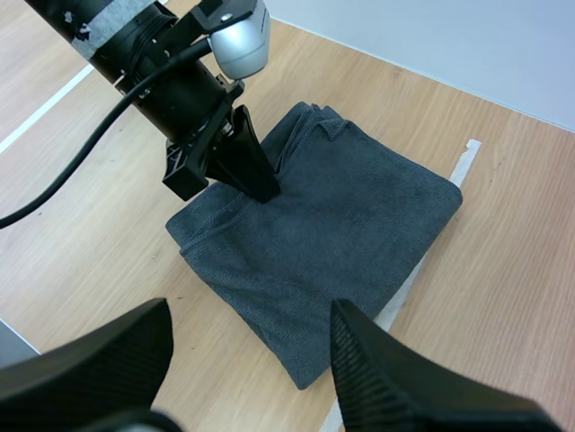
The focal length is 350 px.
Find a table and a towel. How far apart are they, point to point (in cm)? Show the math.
Table: pixel (503, 271), depth ≈ 30.0 cm
Towel: pixel (359, 217), depth ≈ 30.8 cm
Gap in the image plane ≈ 13.3 cm
Depth gap = 30.8 - 30.0 = 0.8 cm
Total distance = sqrt(gap in the image plane^2 + depth gap^2) = sqrt(13.3^2 + 0.8^2) = 13.3 cm
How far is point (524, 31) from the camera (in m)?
0.302
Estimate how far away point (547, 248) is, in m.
0.306
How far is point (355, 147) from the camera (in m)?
0.336
